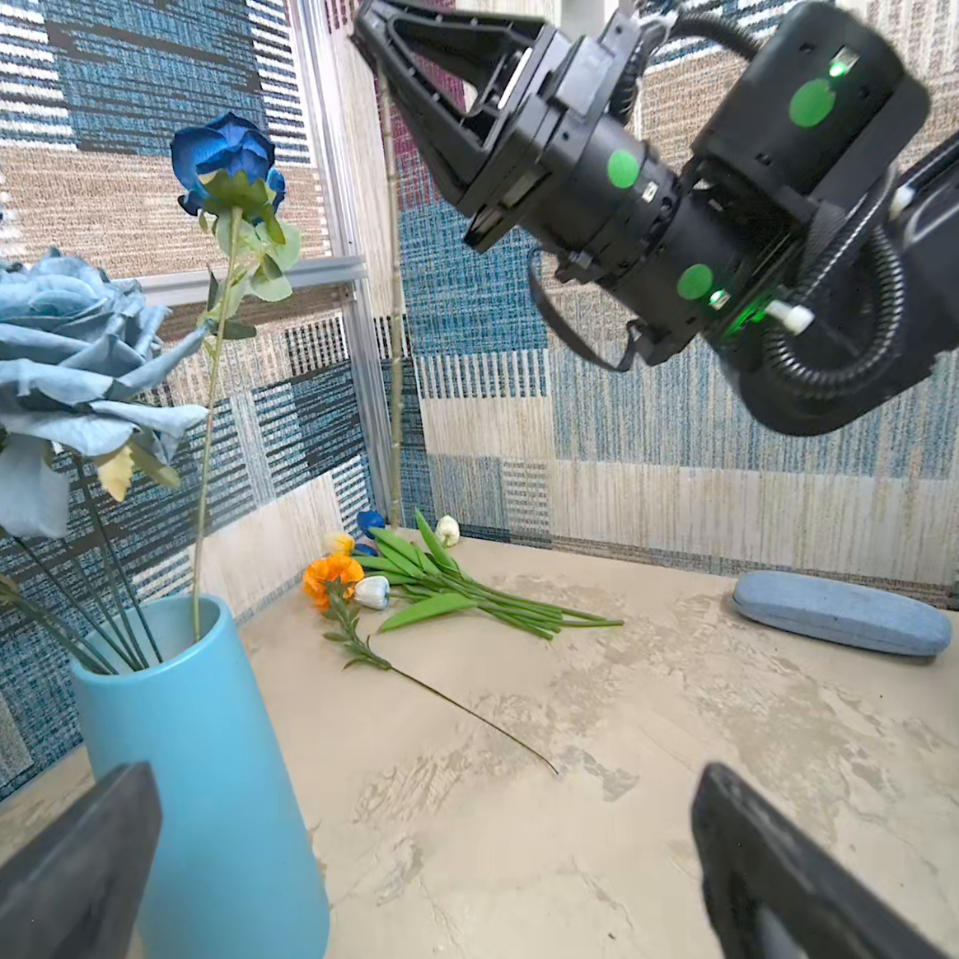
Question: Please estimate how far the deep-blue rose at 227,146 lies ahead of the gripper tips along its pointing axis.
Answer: That'd be 13.5 inches.

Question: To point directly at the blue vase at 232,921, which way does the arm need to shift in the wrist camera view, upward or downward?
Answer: Move the hand down.

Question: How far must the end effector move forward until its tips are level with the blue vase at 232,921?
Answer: Looks like 3.7 inches.

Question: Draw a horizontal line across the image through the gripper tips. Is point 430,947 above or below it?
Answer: In the image, point 430,947 is below the gripper tips.

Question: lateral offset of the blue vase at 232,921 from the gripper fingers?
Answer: It comes to 3.6 inches to the left.

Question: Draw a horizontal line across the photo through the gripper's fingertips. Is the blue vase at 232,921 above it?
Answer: No.

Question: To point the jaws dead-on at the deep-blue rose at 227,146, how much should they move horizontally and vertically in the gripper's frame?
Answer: It needs 4.6 inches to the left and 4.2 inches up.

